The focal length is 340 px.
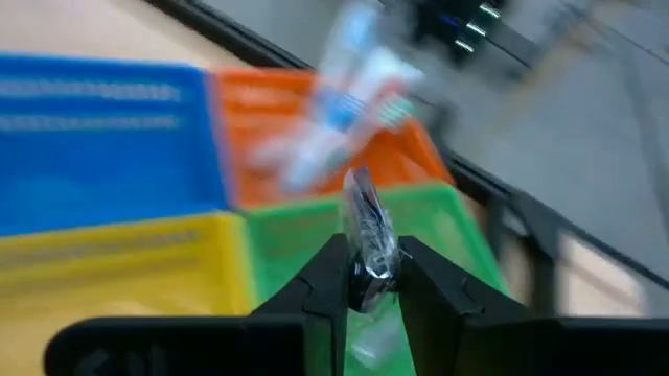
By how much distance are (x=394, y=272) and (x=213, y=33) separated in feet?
1.034

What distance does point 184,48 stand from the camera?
305 mm

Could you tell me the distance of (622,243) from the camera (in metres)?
1.816

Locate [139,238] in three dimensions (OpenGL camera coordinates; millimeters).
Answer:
(-96, -24, -164)

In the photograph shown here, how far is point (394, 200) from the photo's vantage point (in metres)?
0.224

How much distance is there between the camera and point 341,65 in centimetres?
25.6

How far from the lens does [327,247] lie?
3.74 inches

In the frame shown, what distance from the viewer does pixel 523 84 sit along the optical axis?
2403mm

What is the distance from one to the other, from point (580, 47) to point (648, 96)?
774mm

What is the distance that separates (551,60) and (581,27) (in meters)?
0.873

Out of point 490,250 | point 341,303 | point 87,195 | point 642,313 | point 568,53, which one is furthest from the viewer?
point 568,53

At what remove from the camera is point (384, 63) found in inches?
10.44

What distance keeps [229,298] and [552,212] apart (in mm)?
291

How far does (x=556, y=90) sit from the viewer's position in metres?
2.541

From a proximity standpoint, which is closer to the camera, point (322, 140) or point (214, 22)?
point (322, 140)

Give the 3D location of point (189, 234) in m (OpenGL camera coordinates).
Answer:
(-0.076, -0.023, -0.175)

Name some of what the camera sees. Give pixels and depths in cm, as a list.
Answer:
- green bin [441,226]: 24.0 cm
- shiny silver tube [368,232]: 9.4 cm

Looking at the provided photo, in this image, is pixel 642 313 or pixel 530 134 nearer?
pixel 642 313
